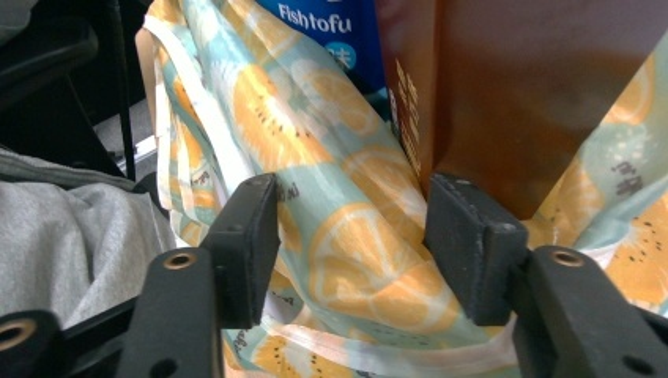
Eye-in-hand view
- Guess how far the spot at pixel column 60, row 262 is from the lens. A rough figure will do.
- 23 cm
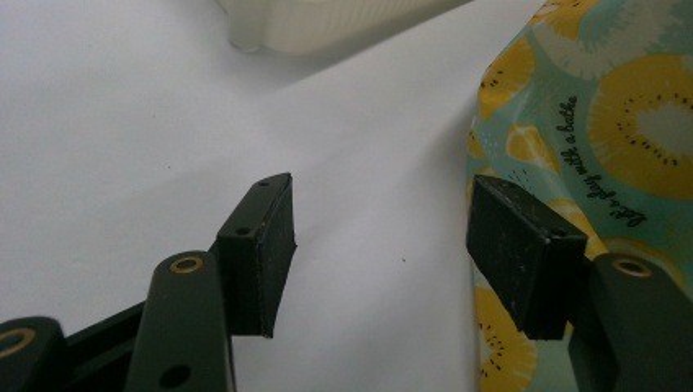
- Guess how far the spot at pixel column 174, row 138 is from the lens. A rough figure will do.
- 14 cm
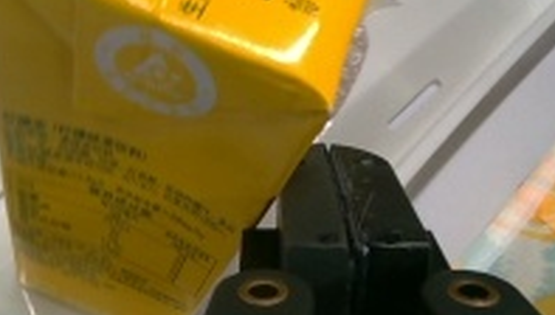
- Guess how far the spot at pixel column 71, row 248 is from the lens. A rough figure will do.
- 12 cm
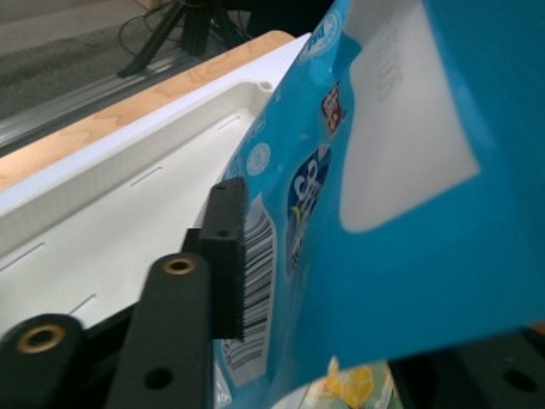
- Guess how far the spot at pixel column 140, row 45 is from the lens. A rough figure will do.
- 153 cm
